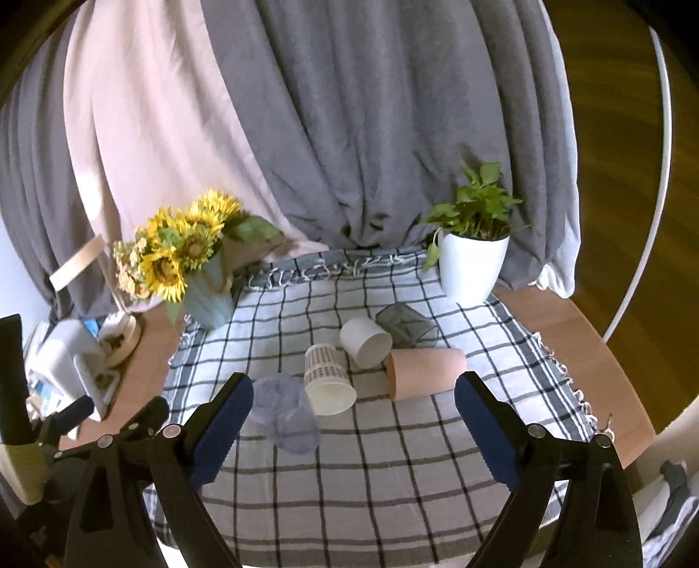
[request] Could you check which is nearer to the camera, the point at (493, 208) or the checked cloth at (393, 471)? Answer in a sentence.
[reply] I'd say the checked cloth at (393, 471).
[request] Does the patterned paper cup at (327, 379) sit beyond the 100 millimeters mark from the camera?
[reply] Yes.
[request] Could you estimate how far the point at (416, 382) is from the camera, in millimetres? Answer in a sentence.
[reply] The point at (416, 382) sits about 332 millimeters away.
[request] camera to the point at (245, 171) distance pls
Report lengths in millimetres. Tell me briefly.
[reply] 518 millimeters.
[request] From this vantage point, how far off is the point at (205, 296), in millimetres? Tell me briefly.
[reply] Approximately 473 millimeters.
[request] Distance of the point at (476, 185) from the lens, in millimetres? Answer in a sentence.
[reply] It's about 425 millimeters away.
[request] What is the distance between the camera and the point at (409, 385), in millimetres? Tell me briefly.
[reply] 331 millimeters from the camera.
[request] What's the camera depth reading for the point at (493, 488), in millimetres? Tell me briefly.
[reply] 240 millimeters or so.
